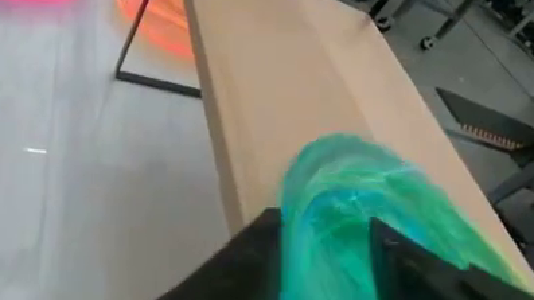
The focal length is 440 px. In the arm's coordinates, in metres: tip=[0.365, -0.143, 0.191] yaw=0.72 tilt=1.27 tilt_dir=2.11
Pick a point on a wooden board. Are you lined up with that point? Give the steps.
Wooden board: pixel (304, 77)
Spot straight below the gripper: below the image
Gap right in the image ≈ 0.032 m
Gap up in the image ≈ 0.157 m
Image right, in the arm's axes = (cos(yaw), sin(yaw)) = (cos(0.72), sin(0.72)) = (0.752, 0.659)
Image up, in the arm's axes = (-sin(yaw), cos(yaw)) = (-0.659, 0.752)
Move = gap right × image right + gap up × image up = 0.032 × (0.752, 0.659) + 0.157 × (-0.659, 0.752) = (-0.079, 0.139) m
Target = tip + move = (0.365, -0.143) + (-0.079, 0.139) = (0.286, -0.004) m
Length of the move = √((-0.079)² + 0.139²) = 0.160 m
Lined up (within 0.02 m)? 0.160 ≥ 0.02, so no
